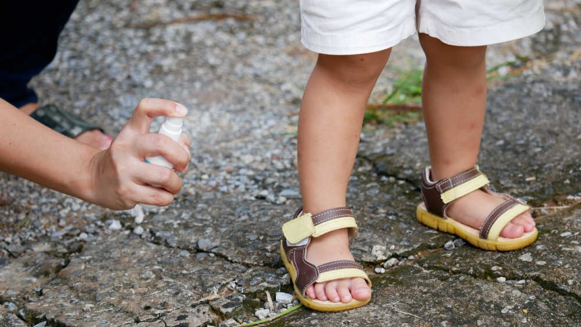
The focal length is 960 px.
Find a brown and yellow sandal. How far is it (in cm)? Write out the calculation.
Location: (490, 225)
Endpoints: (421, 188), (533, 241)
Size in pixels = √((533 - 421)² + (241 - 188)²) = 124 px
Actual size ≈ 14.4 cm
Distance from the camera = focal length × actual size / size in pixels = 960 × 14.4 / 124 = 111.5 cm
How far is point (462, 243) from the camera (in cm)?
112.4
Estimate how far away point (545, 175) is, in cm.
123.3
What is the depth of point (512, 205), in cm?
111.5
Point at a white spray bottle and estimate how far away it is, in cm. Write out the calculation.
Location: (174, 136)
Endpoints: (136, 223), (176, 118)
Size in pixels = √((176 - 136)² + (223 - 118)²) = 112 px
Actual size ≈ 10.1 cm
Distance from the camera = focal length × actual size / size in pixels = 960 × 10.1 / 112 = 86.6 cm
